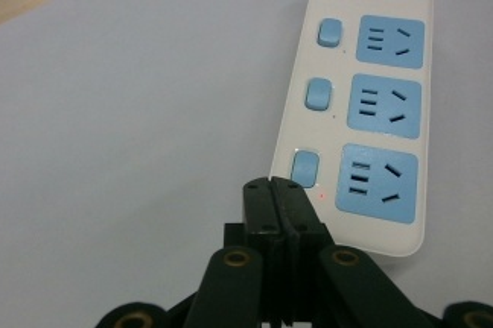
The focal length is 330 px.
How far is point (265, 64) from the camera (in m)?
0.218
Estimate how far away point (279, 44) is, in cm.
22.3
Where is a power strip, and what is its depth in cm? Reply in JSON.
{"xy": [353, 132], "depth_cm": 16.0}
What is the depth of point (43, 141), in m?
0.207
